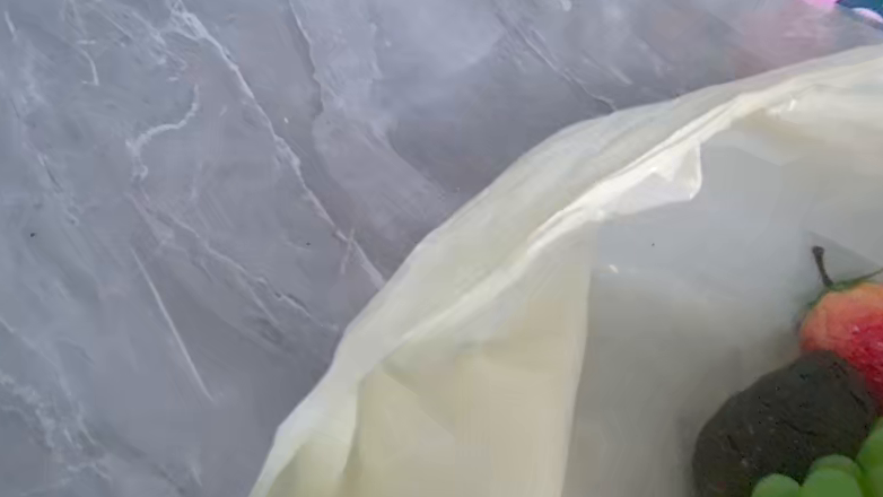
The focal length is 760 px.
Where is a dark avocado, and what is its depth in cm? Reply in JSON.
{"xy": [807, 412], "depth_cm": 27.7}
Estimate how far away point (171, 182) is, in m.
0.304
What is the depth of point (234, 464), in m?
0.262
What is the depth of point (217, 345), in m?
0.279
